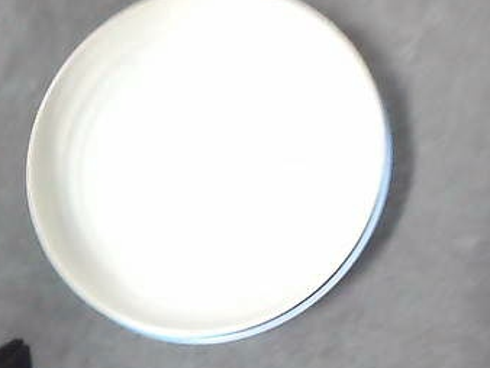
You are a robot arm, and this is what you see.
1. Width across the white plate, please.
20.9 cm.
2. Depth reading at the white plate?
39.2 cm.
